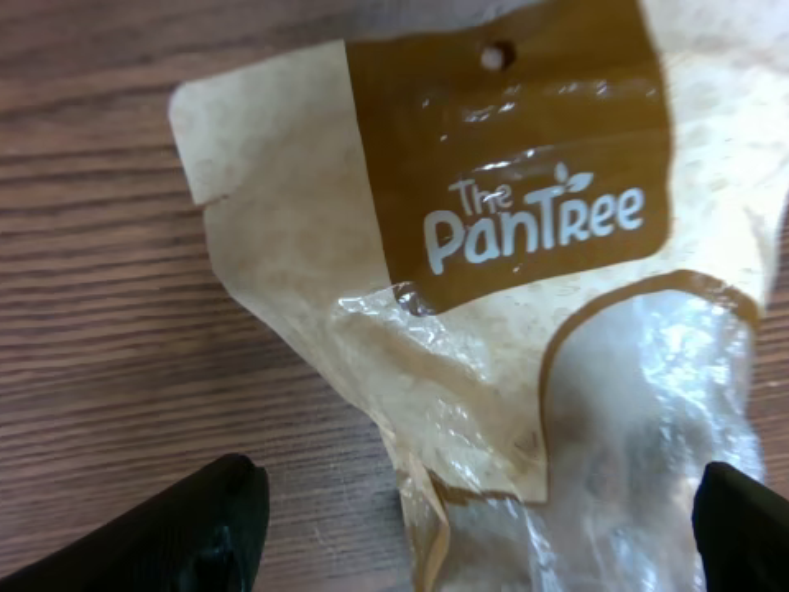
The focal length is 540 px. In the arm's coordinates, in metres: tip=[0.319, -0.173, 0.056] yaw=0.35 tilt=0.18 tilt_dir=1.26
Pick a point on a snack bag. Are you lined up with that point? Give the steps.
Snack bag: at (525, 313)
Where the gripper would land: (459, 406)
Gap right in the picture ≈ 0.015 m
Gap up in the picture ≈ 0.021 m
Picture right, in the arm's axes = (cos(yaw), sin(yaw)) = (cos(0.35), sin(0.35)) = (0.939, 0.343)
Picture up, in the arm's axes = (-sin(yaw), cos(yaw)) = (-0.343, 0.939)
Move = gap right · picture right + gap up · picture up = 0.015 · (0.939, 0.343) + 0.021 · (-0.343, 0.939) = (0.007, 0.025) m
New position = tip + move = (0.319, -0.173) + (0.007, 0.025) = (0.326, -0.148) m
Length of the move = √(0.007² + 0.025²) = 0.026 m
Lined up (within 0.02 m)? 0.026 ≥ 0.02, so no
